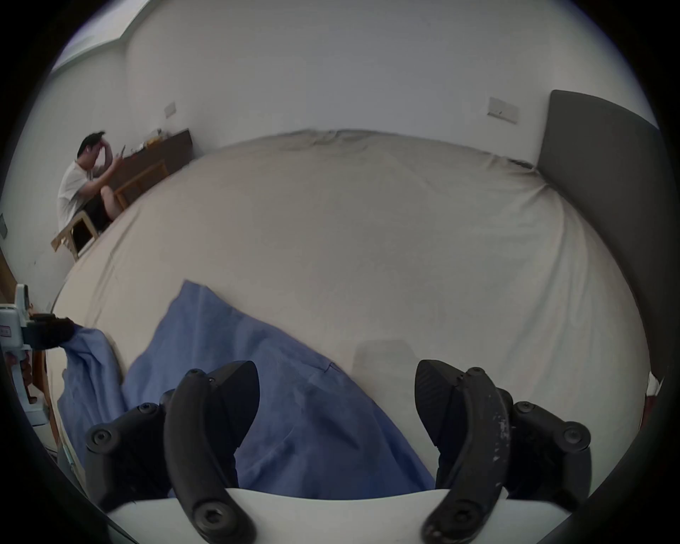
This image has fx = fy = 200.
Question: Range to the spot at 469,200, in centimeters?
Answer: Maybe 32.9 cm.

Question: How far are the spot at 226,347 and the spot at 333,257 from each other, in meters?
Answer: Just about 0.152 m.

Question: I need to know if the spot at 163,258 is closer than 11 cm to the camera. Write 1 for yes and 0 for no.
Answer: 0

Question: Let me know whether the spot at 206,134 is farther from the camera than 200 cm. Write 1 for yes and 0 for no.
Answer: 0

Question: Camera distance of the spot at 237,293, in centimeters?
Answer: It's about 20.6 cm away.

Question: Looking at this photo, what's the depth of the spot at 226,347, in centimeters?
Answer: That's 16.1 cm.

